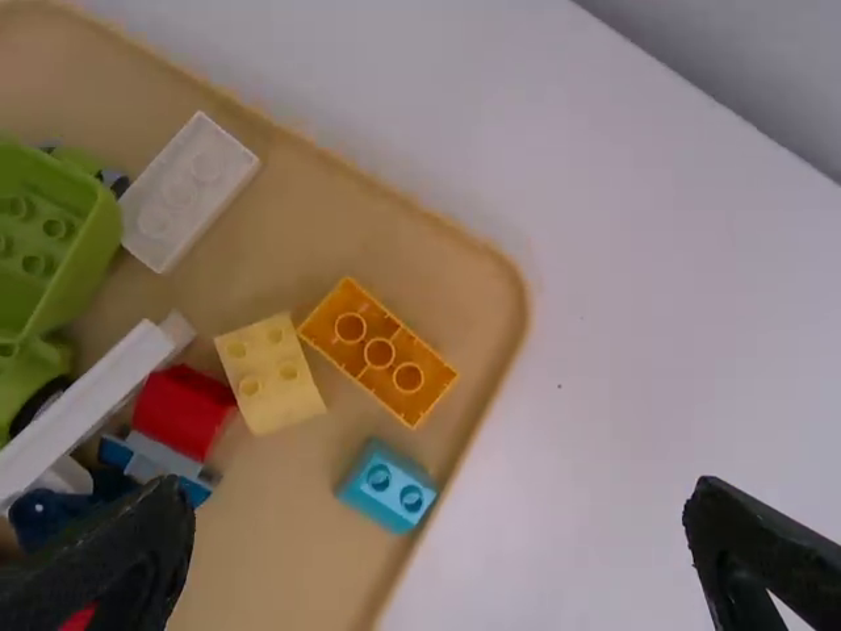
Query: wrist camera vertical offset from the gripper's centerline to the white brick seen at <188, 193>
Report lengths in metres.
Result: 0.025 m up
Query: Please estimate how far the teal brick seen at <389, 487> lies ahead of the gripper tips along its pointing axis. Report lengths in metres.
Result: 0.088 m
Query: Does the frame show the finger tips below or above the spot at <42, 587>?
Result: Above
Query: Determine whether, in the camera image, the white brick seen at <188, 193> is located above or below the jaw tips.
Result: Above
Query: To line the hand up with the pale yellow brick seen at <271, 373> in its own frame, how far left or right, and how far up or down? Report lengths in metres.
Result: 0.067 m to the left and 0.041 m down
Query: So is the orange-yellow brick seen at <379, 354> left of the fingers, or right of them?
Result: Left
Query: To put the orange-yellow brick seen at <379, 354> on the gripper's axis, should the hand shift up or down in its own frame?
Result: Down
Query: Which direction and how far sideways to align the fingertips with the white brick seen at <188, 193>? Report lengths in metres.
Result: 0.105 m to the left
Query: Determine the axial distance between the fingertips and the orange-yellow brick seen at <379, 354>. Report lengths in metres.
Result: 0.121 m
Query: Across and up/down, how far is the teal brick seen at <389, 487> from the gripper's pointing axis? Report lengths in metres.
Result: 0.018 m to the left and 0.081 m down
